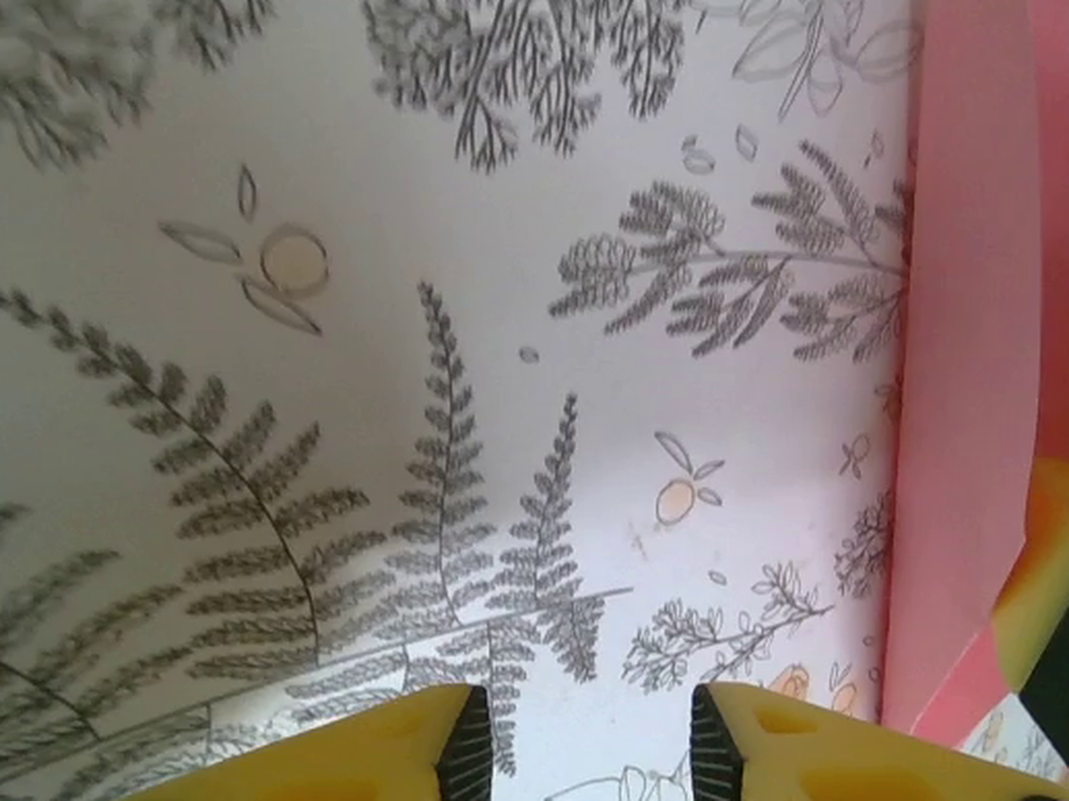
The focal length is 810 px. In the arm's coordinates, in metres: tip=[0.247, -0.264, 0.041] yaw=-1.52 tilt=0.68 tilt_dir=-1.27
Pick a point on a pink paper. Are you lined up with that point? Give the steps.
Pink paper: at (975, 283)
Spot straight below the gripper: (468, 621)
Error right in the picture ≈ 0.091 m
Error up in the picture ≈ 0.042 m
Picture right, in the arm's axes = (cos(yaw), sin(yaw)) = (cos(-1.52), sin(-1.52)) = (0.051, -0.999)
Picture up, in the arm's axes = (-sin(yaw), cos(yaw)) = (0.999, 0.051)
Move = error right × picture right + error up × picture up = 0.091 × (0.051, -0.999) + 0.042 × (0.999, 0.051) = (0.047, -0.089) m
New position = tip + move = (0.247, -0.264) + (0.047, -0.089) = (0.294, -0.353) m
Distance to move = √(0.047² + (-0.089)²) = 0.101 m
Lined up (within 0.02 m)? 0.101 ≥ 0.02, so no
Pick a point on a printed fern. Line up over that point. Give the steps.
Printed fern: at (283, 593)
Spot straight below the gripper: (468, 621)
Error right in the picture ≈ -0.025 m
Error up in the picture ≈ 0.013 m
Picture right, in the arm's axes = (cos(yaw), sin(yaw)) = (cos(-1.52), sin(-1.52)) = (0.051, -0.999)
Picture up, in the arm's axes = (-sin(yaw), cos(yaw)) = (0.999, 0.051)
Move = error right × picture right + error up × picture up = -0.025 × (0.051, -0.999) + 0.013 × (0.999, 0.051) = (0.012, 0.026) m
New position = tip + move = (0.247, -0.264) + (0.012, 0.026) = (0.259, -0.238) m
Distance to move = √(0.012² + 0.026²) = 0.029 m
Lined up before moving (within 0.02 m)? 0.029 ≥ 0.02, so no
